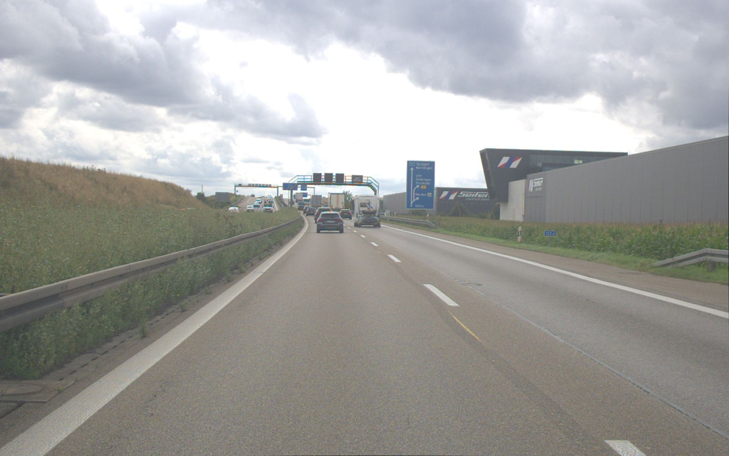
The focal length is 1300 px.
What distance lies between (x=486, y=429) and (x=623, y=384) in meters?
2.90

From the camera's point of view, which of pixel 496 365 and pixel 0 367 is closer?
pixel 0 367

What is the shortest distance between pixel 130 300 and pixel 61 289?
325cm

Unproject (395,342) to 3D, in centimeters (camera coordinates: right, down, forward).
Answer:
(38, 136, 1490)

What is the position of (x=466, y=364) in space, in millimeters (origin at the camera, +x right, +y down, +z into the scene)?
(1037, 1390, 12887)

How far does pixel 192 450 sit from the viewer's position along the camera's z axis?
8174 mm

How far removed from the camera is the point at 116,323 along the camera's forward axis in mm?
14730

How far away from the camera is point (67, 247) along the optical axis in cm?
1405

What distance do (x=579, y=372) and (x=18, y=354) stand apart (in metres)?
5.18

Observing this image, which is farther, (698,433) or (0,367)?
(0,367)

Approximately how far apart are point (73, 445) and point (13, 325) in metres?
2.77

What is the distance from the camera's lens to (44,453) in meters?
8.14

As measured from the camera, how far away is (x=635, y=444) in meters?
8.55

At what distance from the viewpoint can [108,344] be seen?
14203 mm

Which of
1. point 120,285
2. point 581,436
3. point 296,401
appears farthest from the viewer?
point 120,285

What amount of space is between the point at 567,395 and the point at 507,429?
1.88 meters

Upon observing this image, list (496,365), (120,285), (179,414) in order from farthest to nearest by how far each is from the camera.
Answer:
(120,285), (496,365), (179,414)

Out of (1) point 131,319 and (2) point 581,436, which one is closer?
(2) point 581,436

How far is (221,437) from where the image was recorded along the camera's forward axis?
8694mm

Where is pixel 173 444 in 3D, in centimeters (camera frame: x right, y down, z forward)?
(-122, 142, 841)

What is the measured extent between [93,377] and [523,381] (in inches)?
154

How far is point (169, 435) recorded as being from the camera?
8677 mm

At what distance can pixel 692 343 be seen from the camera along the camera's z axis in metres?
15.2
